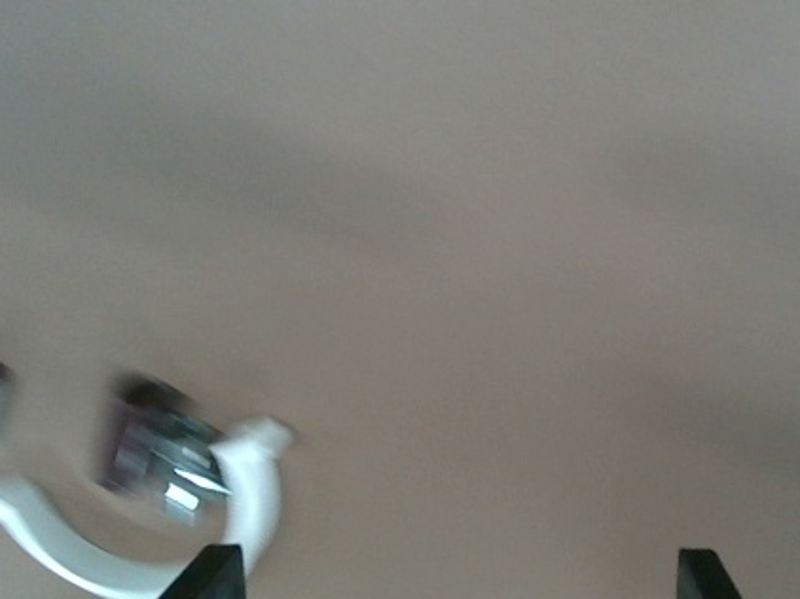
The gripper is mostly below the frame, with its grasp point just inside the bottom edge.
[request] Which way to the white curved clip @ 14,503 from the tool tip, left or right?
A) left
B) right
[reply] A
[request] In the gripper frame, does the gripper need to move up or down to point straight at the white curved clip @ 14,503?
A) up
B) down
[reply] B
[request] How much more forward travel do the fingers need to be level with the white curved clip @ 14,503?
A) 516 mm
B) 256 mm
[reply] B
